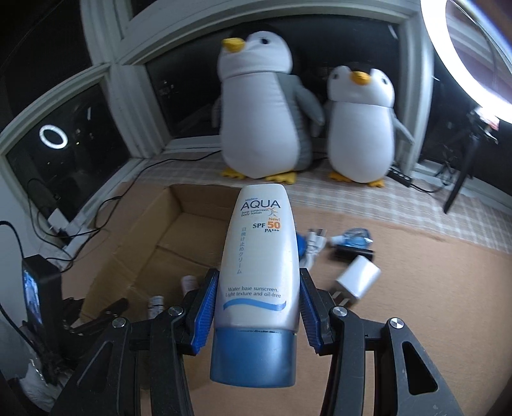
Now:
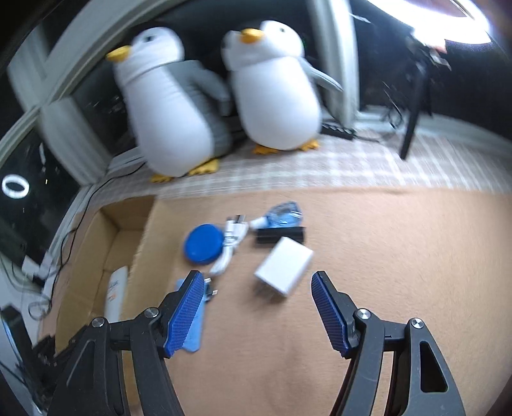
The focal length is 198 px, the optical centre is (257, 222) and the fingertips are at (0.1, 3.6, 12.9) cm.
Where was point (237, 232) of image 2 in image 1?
[319, 243]
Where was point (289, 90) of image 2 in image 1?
[377, 135]
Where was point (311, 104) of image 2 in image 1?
[388, 150]
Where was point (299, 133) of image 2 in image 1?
[374, 172]
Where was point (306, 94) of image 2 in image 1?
[387, 141]
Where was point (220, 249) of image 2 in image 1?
[302, 254]
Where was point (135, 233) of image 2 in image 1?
[201, 218]
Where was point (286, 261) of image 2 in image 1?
[361, 275]
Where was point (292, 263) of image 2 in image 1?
[365, 277]
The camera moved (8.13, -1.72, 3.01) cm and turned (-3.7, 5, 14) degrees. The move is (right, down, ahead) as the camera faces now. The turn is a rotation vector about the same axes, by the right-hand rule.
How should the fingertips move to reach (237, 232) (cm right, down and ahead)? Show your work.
In image 1: (319, 243)
Lens distortion: small
Corrected for the turn = (319, 243) rotated by (3.7, -5, -14) degrees = (302, 217)
Disparity in x = 302 - 237 = 65 px
Pixels from centre = 302 - 257 = 45 px
Depth = (focal length * move right - pixels from centre * move ahead) / disparity = (198 * 8.13 - 45 * 3.01) / 65 = (1609.74 - 135.45) / 65 = 1474.29 / 65 = 22.7 cm
Right of the camera = (x - centre x) * depth / focal length = (237 - 257) * 22.7 / 198 = -2.3 cm
Down from the camera = (y - centre y) * depth / focal length = (232 - 222) * 22.7 / 198 = 1.1 cm
From the fingertips = (right, down, depth) - fingertips = (-2.3, 1.1, 22.7) - (0.1, 3.6, 12.9) = (-2.4, -2.5, 9.8) cm
Is that point where the fingertips would close? no
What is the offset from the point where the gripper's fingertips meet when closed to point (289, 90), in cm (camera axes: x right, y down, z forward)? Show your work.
In image 1: (377, 135)
Lens distortion: too large to triangulate
Depth ≈ 21.2 cm
Right of the camera ≈ 4.2 cm
Down from the camera ≈ -17.0 cm
From the fingertips = (right, down, depth) - fingertips = (4.2, -17.0, 21.2) - (0.1, 3.6, 12.9) = (4.1, -20.6, 8.3) cm
Is that point where the fingertips would close? no
